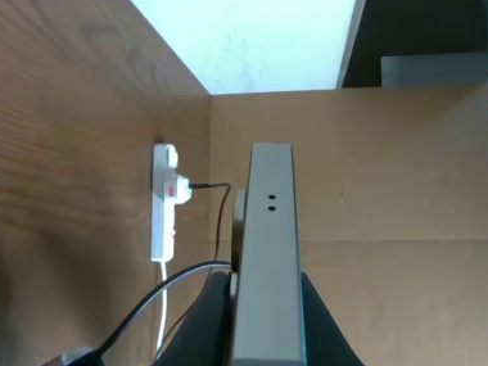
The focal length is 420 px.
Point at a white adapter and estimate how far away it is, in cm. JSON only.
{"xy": [170, 184], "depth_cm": 71.5}
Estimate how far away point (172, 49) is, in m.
0.87
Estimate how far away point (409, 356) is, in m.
1.02
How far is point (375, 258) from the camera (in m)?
1.07
